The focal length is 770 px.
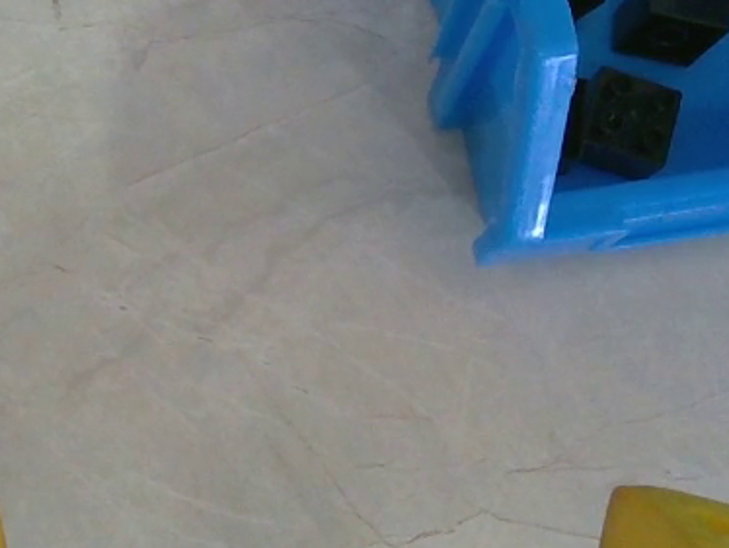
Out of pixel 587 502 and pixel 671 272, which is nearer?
pixel 587 502

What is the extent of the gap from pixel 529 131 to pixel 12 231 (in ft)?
0.619

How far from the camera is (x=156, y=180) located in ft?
0.935

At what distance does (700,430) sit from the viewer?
0.290 meters

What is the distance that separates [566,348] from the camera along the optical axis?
11.44 inches

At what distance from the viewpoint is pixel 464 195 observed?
0.298 m

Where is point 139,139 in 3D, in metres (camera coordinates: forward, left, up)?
(0.287, 0.087, 0.052)

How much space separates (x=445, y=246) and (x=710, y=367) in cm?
10.7

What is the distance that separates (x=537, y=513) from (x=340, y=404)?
0.078 meters

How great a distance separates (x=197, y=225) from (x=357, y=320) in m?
0.069

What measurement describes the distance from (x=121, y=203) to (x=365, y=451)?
0.128 metres

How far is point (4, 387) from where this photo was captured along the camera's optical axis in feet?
0.865

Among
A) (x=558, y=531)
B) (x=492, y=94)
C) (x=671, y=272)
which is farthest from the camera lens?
(x=671, y=272)

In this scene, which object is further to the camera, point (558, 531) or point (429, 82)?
point (429, 82)

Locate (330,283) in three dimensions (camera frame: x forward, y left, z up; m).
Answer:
(0.285, 0.013, -0.003)

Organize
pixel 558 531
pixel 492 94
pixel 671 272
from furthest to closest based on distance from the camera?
1. pixel 671 272
2. pixel 558 531
3. pixel 492 94

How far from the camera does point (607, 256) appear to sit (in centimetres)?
29.7

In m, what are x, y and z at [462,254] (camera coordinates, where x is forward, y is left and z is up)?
(0.293, -0.036, 0.008)

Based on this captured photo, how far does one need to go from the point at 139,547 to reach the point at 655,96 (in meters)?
0.244

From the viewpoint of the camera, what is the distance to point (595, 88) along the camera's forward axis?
11.40 inches

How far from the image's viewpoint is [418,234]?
0.960 ft

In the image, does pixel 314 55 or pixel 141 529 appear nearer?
pixel 141 529

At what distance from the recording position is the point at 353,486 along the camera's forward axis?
0.892 feet
